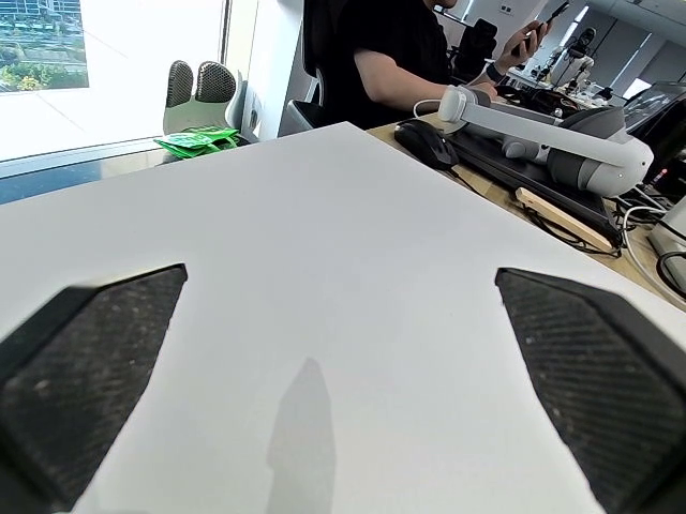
How far into the scene is the point at [359, 274], counting from the camera?
[1] 32.4 centimetres [2] 47.1 centimetres [3] 15.3 centimetres [4] 22.2 centimetres
=> [4] 22.2 centimetres
Identify whichever of the point at [302, 317] and the point at [543, 166] lies farther from the camera.
[1] the point at [302, 317] [2] the point at [543, 166]
=> [2] the point at [543, 166]
How far off is the point at [302, 317] from the point at [543, 166]?
[1] 50.4 centimetres [2] 160.2 centimetres [3] 89.8 centimetres [4] 28.2 centimetres
=> [1] 50.4 centimetres
For this image, determine the depth of the point at [254, 26].
[1] 31.0 centimetres [2] 284.7 centimetres [3] 136.0 centimetres [4] 64.9 centimetres
=> [3] 136.0 centimetres
The point at [448, 152] nearer to the lens than the point at [330, 358]?
[1] Yes [2] No
=> [2] No
depth from camera for the point at [541, 238]
[1] 36.1 centimetres [2] 50.6 centimetres [3] 25.8 centimetres
=> [1] 36.1 centimetres
